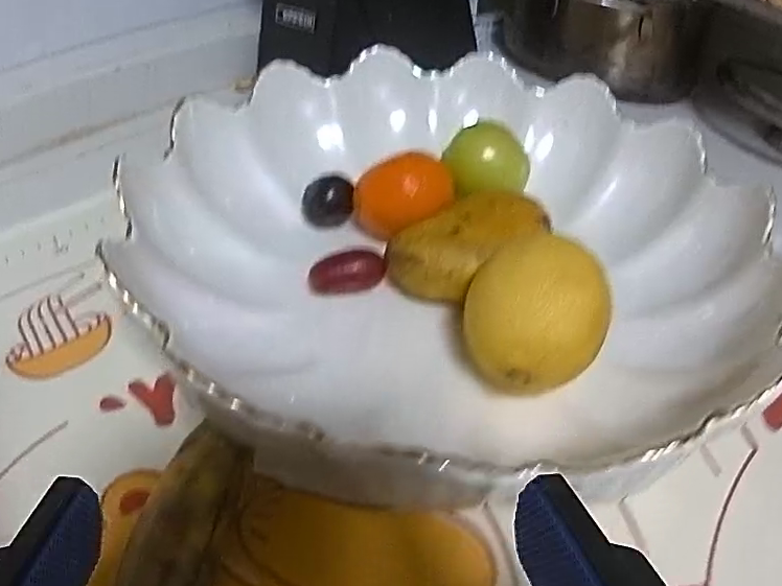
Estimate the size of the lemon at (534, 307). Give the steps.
True size ≈ 5.3 cm
Opposite edges: (512, 240), (560, 384)
Size in pixels = sqrt((560 - 512)^2 + (384 - 240)^2) = 152 px
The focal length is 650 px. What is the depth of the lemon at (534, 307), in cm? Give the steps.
Depth = focal length * true size / size in pixels = 650 * 5.3 / 152 = 22.7 cm
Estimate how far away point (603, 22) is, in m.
0.441
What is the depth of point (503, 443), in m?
0.222
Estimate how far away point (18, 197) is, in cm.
37.7
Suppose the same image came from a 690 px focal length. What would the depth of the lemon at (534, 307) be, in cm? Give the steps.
Depth = focal length * true size / size in pixels = 690 * 5.3 / 152 = 24.1 cm
